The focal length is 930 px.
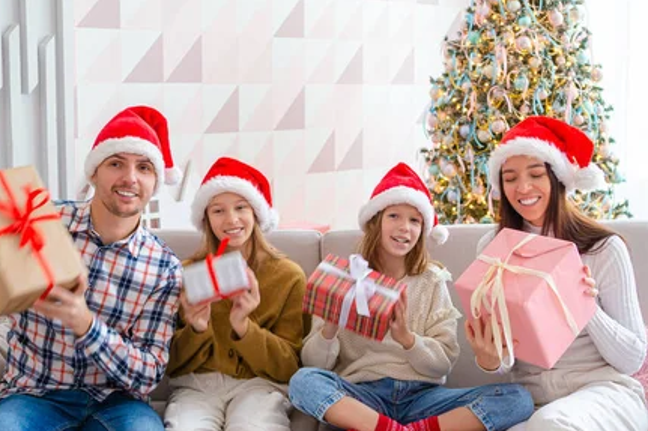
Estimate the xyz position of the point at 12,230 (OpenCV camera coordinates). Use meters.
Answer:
(-0.66, 0.03, 1.95)

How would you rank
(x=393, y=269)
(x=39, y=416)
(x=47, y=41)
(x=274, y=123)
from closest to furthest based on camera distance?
(x=39, y=416) → (x=393, y=269) → (x=47, y=41) → (x=274, y=123)

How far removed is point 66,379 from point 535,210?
1.31 metres

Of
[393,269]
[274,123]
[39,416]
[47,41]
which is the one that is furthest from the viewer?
[274,123]

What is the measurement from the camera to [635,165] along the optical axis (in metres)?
4.61

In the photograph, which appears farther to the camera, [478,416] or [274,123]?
[274,123]

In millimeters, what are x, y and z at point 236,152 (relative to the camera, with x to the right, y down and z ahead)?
(-408, -295, 4345)

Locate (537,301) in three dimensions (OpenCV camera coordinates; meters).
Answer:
(0.50, 0.20, 2.19)

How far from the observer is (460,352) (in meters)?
2.78

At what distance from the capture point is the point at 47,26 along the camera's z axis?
10.7 feet

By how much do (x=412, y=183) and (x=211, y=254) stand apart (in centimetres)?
61

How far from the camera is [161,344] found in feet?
7.93

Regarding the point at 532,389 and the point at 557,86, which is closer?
the point at 532,389

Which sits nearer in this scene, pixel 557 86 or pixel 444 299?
pixel 444 299

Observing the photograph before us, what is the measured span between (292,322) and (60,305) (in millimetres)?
785

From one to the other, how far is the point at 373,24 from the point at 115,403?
2.92 metres

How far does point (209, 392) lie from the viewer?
100 inches

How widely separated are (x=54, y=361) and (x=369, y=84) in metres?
2.85

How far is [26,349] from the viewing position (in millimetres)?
2371

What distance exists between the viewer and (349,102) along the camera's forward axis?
476 centimetres

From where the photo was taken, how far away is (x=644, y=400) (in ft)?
7.95

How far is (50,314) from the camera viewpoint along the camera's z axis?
6.80 ft

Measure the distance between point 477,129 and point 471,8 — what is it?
509 millimetres
